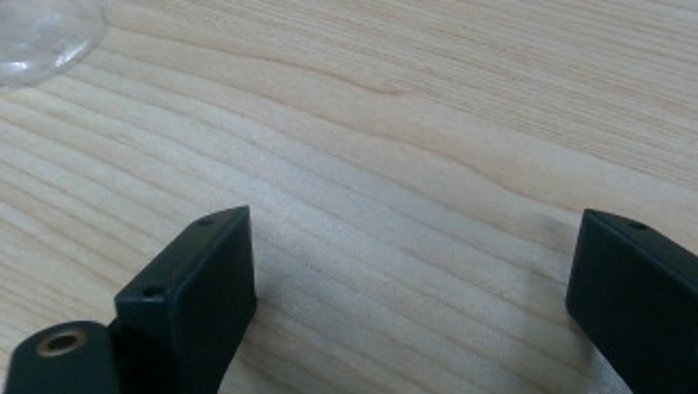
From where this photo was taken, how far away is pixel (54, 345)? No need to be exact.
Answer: It's roughly 0.06 metres from the lens.
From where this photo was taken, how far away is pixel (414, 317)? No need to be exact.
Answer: It's roughly 0.10 metres from the lens.
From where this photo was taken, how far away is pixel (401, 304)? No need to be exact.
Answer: It's roughly 0.10 metres from the lens.
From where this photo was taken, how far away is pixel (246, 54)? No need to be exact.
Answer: It's roughly 0.15 metres from the lens.
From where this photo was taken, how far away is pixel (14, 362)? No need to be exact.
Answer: It's roughly 0.05 metres from the lens.
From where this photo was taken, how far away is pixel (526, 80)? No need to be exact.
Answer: It's roughly 0.14 metres from the lens.
